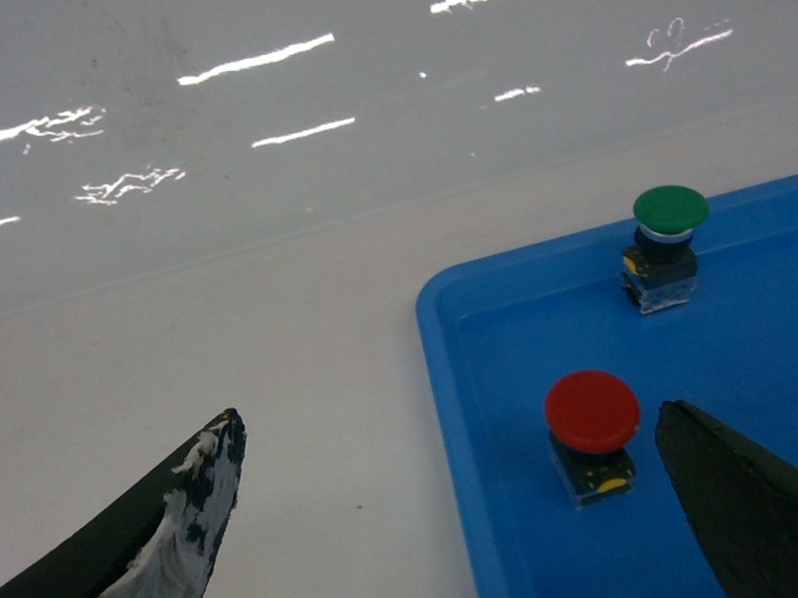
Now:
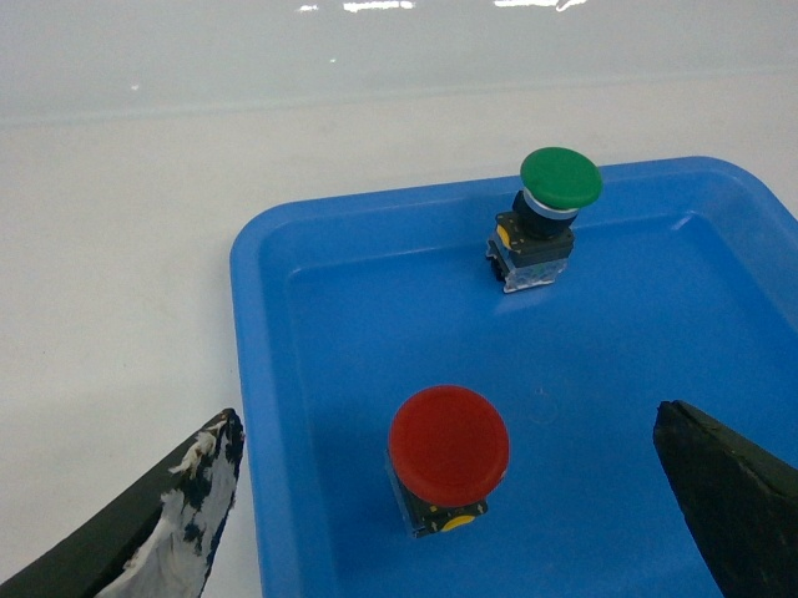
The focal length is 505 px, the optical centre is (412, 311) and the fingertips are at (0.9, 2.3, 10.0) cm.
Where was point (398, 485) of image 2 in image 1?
[555, 448]
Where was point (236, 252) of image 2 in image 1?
[419, 305]
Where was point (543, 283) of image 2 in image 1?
[677, 302]
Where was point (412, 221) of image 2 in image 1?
[552, 266]
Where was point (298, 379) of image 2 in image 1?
[476, 397]
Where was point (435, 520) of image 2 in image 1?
[592, 480]
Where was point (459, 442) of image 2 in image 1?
[597, 407]
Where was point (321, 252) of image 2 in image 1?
[483, 300]
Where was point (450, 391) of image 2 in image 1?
[588, 373]
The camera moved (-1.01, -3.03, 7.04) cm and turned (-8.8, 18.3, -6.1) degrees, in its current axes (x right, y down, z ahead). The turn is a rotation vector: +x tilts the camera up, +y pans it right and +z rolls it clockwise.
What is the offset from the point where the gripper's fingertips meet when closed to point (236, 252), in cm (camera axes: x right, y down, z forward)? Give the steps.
Match in image 1: (419, 305)
Lens distortion: small
Corrected for the turn = (419, 305) rotated by (8.8, -18.3, 6.1) degrees = (257, 216)
Parallax in y = 216 - 252 = -36 px
Pixels from centre = 216 - 311 = -95 px
Depth = (focal length · move down - pixels from centre · move ahead) / parallax = (505 · (-3.03) - (-95) · 7.04) / (-36) = (-1530.15 - (-668.8)) / (-36) = -861.35 / (-36) = 23.9 cm
Right of the camera = (x - centre x) · depth / focal length = (236 - 412) · 23.9 / 505 = -8.3 cm
Down from the camera = (y - centre y) · depth / focal length = (252 - 311) · 23.9 / 505 = -2.8 cm
From the fingertips = (right, down, depth) - fingertips = (-8.3, -2.8, 23.9) - (0.9, 2.3, 10.0) = (-9.2, -5.1, 13.9) cm
Between the fingers? no
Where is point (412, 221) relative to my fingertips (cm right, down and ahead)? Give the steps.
Match in image 1: (552, 266)
Lens distortion: small
Corrected for the turn = (552, 266) rotated by (8.8, -18.3, 6.1) degrees = (397, 195)
Parallax in y = 195 - 221 = -26 px
Pixels from centre = 195 - 311 = -116 px
Depth = (focal length · move down - pixels from centre · move ahead) / parallax = (505 · (-3.03) - (-116) · 7.04) / (-26) = (-1530.15 - (-816.64)) / (-26) = -713.51 / (-26) = 27.4 cm
Right of the camera = (x - centre x) · depth / focal length = (412 - 412) · 27.4 / 505 = 0.0 cm
Down from the camera = (y - centre y) · depth / focal length = (221 - 311) · 27.4 / 505 = -4.9 cm
From the fingertips = (right, down, depth) - fingertips = (0.0, -4.9, 27.4) - (0.9, 2.3, 10.0) = (-0.9, -7.2, 17.4) cm
Between the fingers? no
